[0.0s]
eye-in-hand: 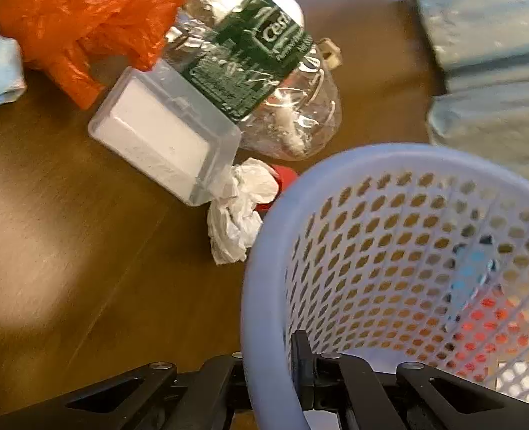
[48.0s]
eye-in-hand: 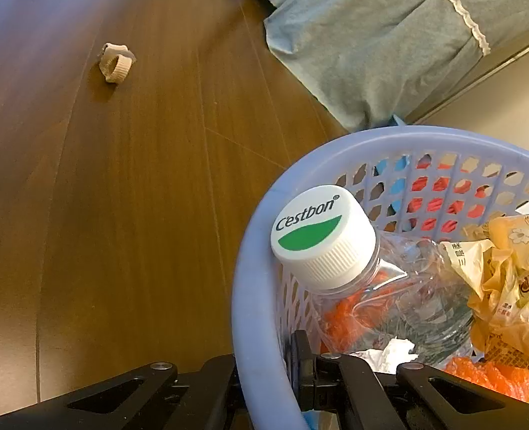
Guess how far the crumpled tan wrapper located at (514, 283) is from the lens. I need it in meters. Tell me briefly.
Maybe 0.132 metres.
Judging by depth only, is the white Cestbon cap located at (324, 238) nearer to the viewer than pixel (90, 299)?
Yes.
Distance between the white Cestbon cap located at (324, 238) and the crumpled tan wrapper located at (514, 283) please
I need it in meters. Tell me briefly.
Estimated: 0.093 metres.
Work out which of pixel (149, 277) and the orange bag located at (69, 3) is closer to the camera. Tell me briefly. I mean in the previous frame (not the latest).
The nearer one is the orange bag located at (69, 3).
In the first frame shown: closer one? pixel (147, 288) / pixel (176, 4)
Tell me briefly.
It's pixel (176, 4).
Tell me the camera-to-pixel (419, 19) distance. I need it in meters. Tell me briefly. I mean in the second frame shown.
Somewhere near 0.640 metres.
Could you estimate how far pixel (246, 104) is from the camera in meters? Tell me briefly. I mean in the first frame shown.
About 0.217 metres.
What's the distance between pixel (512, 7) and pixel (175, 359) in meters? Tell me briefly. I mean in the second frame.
It's about 0.849 metres.
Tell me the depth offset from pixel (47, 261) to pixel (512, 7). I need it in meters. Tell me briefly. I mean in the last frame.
0.371 metres farther.
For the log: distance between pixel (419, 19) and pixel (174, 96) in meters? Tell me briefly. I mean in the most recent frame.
They're about 0.546 metres apart.
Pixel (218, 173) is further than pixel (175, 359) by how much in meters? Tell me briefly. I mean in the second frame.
0.145 metres, approximately.
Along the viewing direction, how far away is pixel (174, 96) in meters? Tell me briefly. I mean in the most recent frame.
It's about 0.388 metres away.
